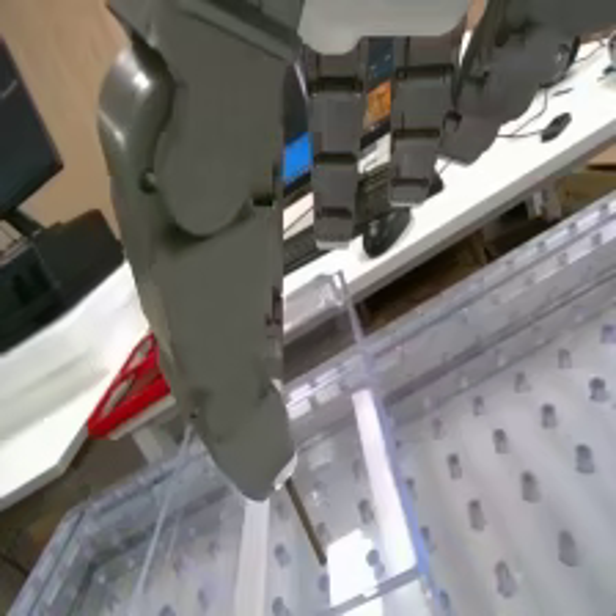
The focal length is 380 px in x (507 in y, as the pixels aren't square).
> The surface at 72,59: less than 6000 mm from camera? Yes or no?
Yes.
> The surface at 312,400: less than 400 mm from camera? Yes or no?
Yes.
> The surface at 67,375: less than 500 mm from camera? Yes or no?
No.
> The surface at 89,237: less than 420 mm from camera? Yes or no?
No.
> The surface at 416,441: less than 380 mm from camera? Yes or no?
Yes.
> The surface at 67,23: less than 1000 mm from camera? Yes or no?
No.
